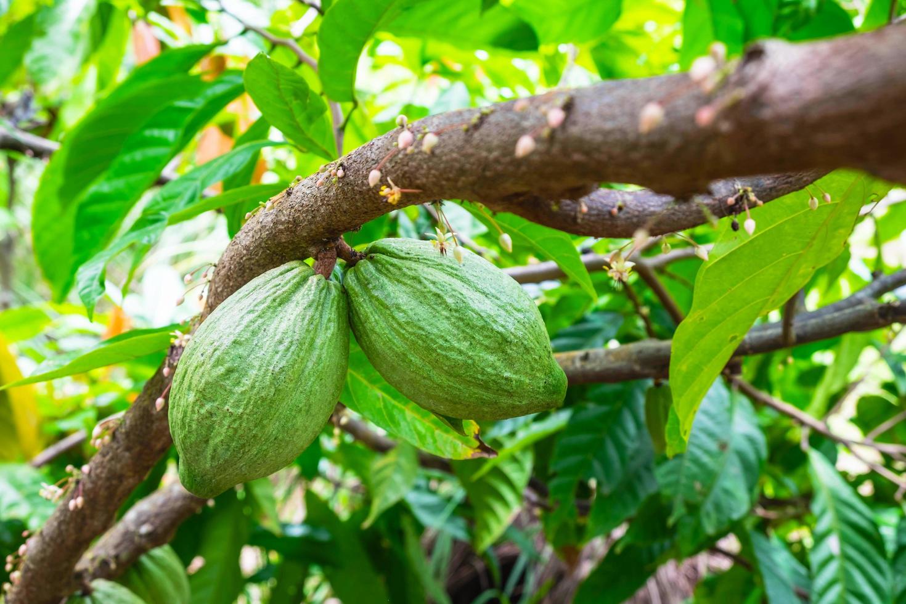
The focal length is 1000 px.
[request] how big is the green cacao pod at pixel (258, 378) lengthwise
A rough figure will do.
[reply] 0.15 m
[request] Across, is the green cacao pod at pixel (258, 378) bigger than 0.064 m? (yes/no)
[reply] yes
[request] which is nearer, the green cacao pod at pixel (258, 378) or the dark green leaf at pixel (290, 105)
[reply] the green cacao pod
